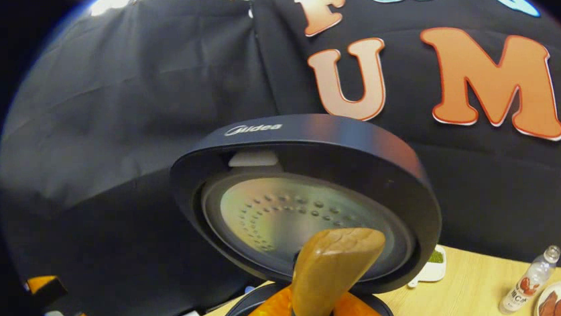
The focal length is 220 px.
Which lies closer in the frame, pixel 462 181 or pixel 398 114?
pixel 462 181

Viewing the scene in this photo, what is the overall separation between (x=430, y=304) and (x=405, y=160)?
45.0cm

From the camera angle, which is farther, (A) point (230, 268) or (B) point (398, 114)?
(A) point (230, 268)

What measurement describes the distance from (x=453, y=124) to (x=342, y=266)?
54.9 cm

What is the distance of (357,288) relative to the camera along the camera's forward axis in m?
0.176

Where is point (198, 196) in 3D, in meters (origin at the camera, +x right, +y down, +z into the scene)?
(-0.065, 0.032, 0.159)

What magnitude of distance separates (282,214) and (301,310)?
85 millimetres

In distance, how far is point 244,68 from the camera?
0.881m

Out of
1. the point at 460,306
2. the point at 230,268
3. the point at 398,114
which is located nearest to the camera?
the point at 460,306

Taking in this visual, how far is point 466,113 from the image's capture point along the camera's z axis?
37.3 cm

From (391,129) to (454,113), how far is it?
199 millimetres

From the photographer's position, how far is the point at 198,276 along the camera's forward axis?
36.13 inches

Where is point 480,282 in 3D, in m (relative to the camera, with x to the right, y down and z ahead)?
(0.459, 0.308, 0.246)

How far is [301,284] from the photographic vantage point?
78mm

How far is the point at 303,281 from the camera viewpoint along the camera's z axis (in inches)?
3.04

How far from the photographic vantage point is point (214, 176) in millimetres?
132

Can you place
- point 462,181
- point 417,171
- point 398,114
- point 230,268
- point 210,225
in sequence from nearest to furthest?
1. point 417,171
2. point 210,225
3. point 462,181
4. point 398,114
5. point 230,268

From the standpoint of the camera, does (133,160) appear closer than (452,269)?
No

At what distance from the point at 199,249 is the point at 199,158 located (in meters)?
1.078

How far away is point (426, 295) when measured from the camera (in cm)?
29.0

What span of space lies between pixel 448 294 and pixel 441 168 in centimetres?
37.1

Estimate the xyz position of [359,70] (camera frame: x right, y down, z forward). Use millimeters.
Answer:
(230, -315, 587)

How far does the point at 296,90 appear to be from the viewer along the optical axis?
82.3cm
